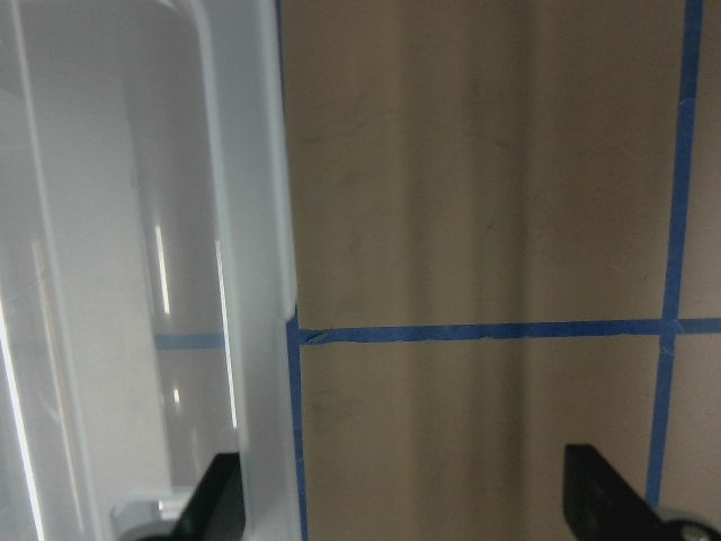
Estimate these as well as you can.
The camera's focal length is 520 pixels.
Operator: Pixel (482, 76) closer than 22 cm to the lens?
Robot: No.
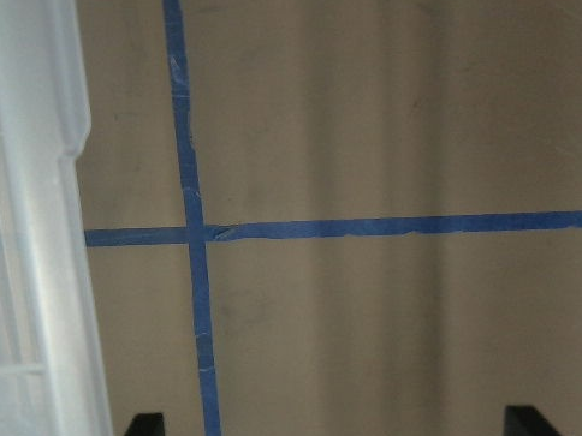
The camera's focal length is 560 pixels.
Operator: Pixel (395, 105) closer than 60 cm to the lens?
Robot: Yes.
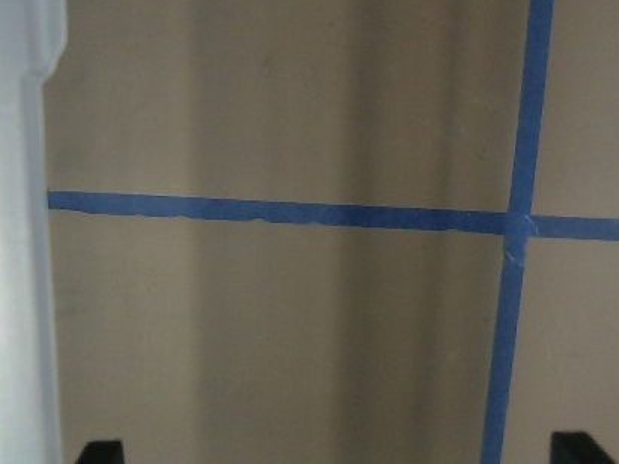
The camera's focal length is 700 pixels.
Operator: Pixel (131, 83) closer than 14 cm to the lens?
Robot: No.
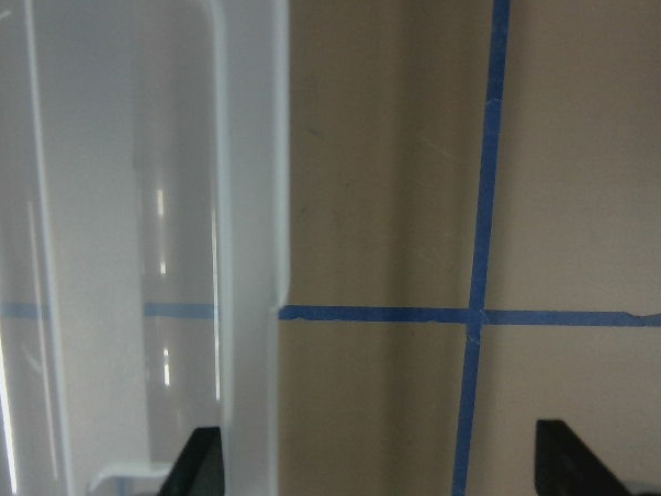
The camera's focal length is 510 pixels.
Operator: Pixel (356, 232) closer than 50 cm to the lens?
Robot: Yes.
